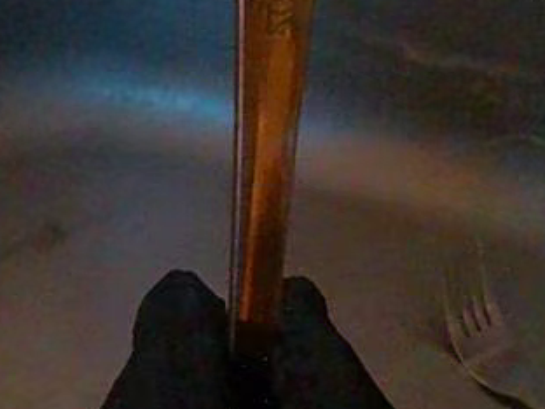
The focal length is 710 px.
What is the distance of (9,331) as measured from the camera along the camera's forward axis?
25.3 centimetres

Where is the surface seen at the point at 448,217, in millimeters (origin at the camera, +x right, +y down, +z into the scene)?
(74, 6, 313)

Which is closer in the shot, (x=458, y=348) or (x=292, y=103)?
(x=292, y=103)

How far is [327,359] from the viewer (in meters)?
0.074

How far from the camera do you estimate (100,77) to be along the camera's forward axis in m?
0.302

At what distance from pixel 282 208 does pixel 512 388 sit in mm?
234

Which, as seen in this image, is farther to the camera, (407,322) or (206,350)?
(407,322)

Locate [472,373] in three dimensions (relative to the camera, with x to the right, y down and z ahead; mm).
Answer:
(77, 66, 280)

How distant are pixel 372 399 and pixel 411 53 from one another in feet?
0.771

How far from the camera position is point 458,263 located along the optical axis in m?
0.305

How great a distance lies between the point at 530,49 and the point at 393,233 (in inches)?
3.44

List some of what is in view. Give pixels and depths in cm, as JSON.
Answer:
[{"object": "gold-coloured utensil", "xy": [275, 39], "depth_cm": 7.2}]

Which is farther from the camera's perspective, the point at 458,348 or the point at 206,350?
the point at 458,348

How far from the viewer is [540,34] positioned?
0.275 m

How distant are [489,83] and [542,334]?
103mm

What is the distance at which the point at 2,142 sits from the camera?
0.964 ft

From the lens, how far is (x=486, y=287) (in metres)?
0.302

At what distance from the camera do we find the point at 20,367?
0.243m
